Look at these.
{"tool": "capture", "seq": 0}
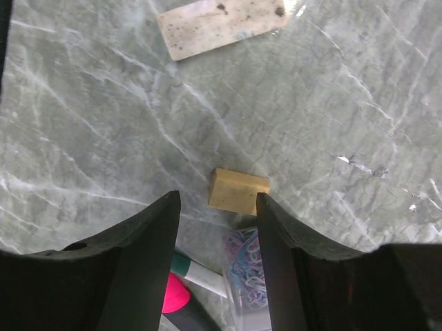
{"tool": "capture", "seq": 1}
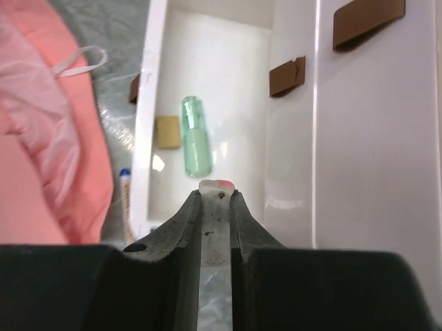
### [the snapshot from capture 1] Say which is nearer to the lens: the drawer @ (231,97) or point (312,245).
point (312,245)

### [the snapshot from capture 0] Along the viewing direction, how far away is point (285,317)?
7.7cm

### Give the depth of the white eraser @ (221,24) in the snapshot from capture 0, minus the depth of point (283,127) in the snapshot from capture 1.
-9.4cm

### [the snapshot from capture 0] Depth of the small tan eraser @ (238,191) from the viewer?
15.8cm

